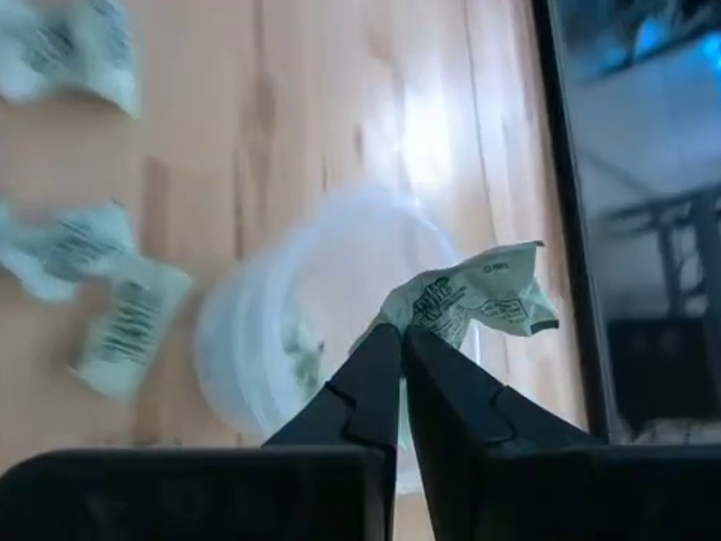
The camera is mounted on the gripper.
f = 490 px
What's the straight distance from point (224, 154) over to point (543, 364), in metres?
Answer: Around 0.313 m, point to point.
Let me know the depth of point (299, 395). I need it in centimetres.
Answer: I'd estimate 14.3 cm.
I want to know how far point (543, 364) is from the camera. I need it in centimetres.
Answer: 41.3 cm from the camera.
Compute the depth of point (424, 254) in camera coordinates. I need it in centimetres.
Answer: Depth: 20.7 cm.
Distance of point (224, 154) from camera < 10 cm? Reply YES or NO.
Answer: NO.
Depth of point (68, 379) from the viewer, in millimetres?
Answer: Around 175 mm.
